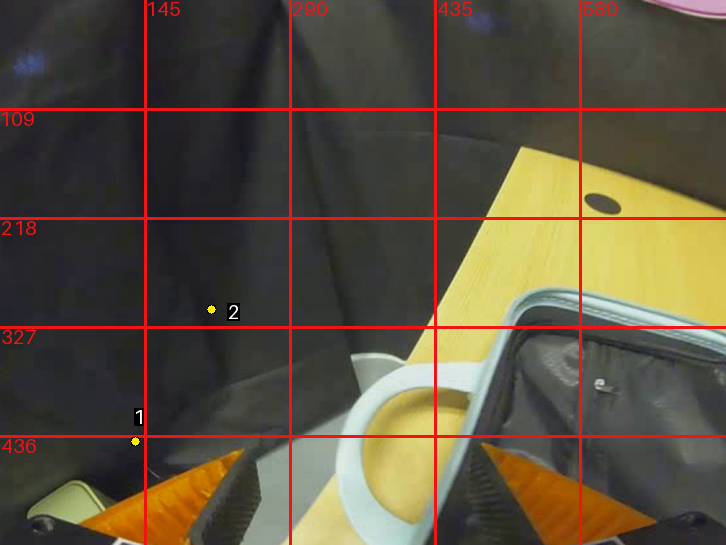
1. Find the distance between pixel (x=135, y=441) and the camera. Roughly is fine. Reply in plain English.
From the lens, pixel (x=135, y=441) is about 564 millimetres away.
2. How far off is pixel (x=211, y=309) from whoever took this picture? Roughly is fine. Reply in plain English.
The distance from the camera to pixel (x=211, y=309) is 635 millimetres.
